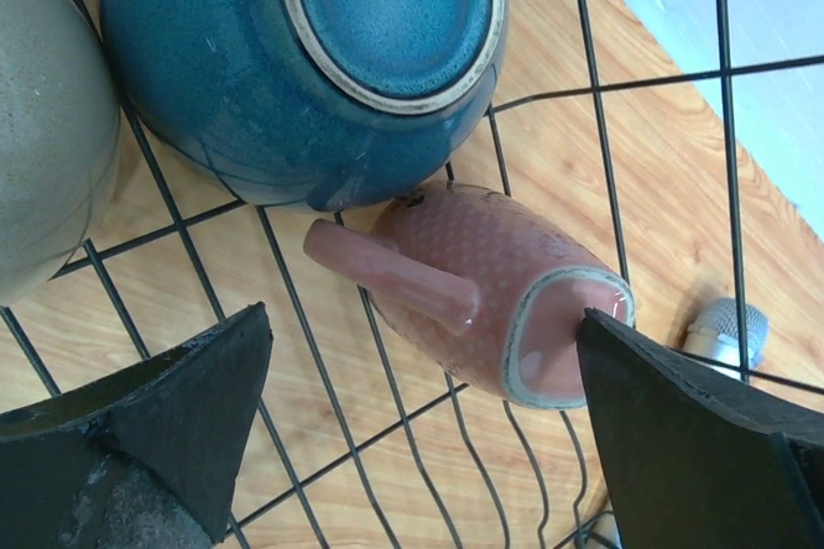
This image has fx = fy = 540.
Query: What's the lateral misalignment of the pink mug relative to the jaws?
Result: 1.7cm to the right
Query: What is the separation between the fingertips and the grey microphone at <712, 341>?
Result: 28.8cm
Query: Distance the end effector must still advance to draw level with the pink mug?
Result: 1.0cm
